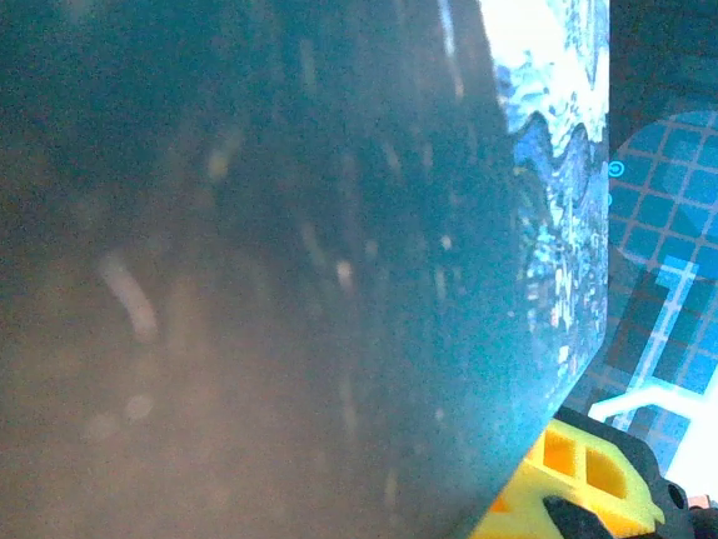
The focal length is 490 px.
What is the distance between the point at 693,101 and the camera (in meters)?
0.515

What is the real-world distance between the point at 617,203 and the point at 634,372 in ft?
0.640

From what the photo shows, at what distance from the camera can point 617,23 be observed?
21.23 inches

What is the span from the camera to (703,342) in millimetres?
528

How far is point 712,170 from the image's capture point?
20.19 inches

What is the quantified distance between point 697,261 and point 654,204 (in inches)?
2.99

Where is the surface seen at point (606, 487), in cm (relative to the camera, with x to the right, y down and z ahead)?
(5.9, 5.2, 11.6)

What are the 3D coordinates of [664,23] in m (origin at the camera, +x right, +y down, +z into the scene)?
(0.333, -0.268, 0.519)

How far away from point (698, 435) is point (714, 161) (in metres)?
0.299

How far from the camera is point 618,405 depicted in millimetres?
569

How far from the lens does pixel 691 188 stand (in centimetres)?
52.2

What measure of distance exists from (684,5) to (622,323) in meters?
0.351

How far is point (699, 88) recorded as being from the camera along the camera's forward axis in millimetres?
511

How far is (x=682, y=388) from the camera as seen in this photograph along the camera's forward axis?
53.9cm

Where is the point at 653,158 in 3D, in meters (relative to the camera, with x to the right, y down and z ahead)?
(0.328, -0.124, 0.535)

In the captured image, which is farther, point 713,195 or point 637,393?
point 637,393

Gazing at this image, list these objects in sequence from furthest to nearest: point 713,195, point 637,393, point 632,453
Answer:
point 637,393 > point 713,195 > point 632,453

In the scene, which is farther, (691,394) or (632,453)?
(691,394)

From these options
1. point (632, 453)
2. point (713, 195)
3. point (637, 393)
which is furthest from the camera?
point (637, 393)

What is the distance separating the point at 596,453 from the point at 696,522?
0.110ft

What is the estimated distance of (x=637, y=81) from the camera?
535 mm

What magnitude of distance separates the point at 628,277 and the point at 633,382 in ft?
0.399
